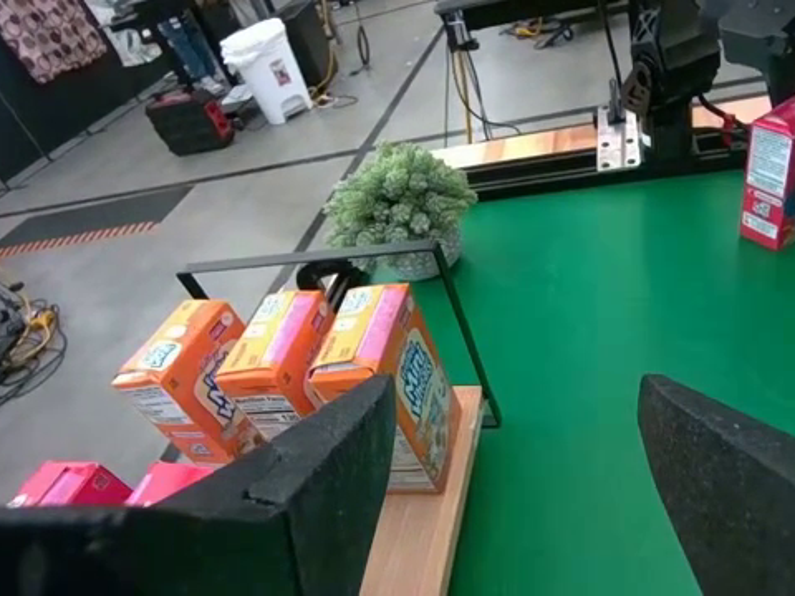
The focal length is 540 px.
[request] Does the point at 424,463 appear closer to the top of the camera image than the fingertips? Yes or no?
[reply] no
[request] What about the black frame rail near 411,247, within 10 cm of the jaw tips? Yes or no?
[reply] no
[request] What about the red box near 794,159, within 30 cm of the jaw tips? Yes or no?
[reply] no
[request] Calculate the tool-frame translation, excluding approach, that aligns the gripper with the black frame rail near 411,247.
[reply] left: 4.6 cm; down: 2.2 cm
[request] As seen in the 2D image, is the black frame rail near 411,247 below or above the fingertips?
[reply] above
